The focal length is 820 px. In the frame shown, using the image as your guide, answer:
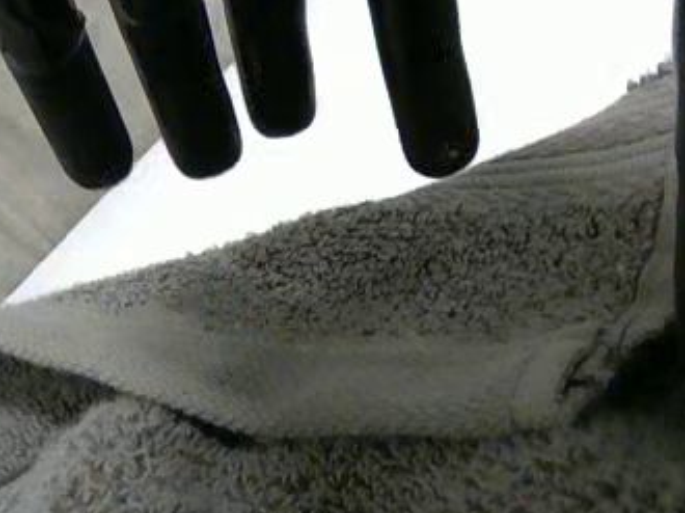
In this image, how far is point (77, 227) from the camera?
0.611 m

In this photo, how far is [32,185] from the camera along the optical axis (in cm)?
60.9

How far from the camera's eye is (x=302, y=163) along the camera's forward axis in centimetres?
37.5

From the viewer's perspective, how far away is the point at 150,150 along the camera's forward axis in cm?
64.9

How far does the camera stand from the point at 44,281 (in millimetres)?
553

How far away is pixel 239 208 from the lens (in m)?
0.381

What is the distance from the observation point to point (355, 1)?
568 mm
